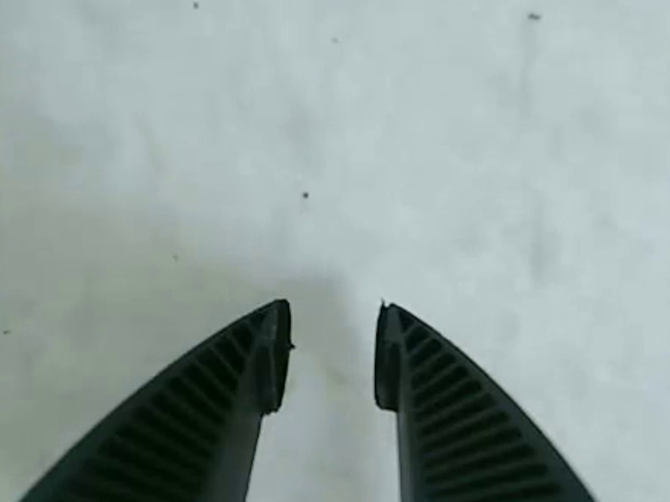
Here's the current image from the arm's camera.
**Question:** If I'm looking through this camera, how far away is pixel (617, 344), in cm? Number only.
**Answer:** 14.3

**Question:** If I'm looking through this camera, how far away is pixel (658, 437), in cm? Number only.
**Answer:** 14.6

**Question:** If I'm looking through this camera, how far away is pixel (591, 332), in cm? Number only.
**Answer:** 14.3

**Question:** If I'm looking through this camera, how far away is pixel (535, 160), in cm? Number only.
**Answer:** 13.7

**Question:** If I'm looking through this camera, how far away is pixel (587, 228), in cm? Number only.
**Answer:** 13.9

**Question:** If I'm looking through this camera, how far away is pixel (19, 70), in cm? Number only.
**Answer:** 13.3

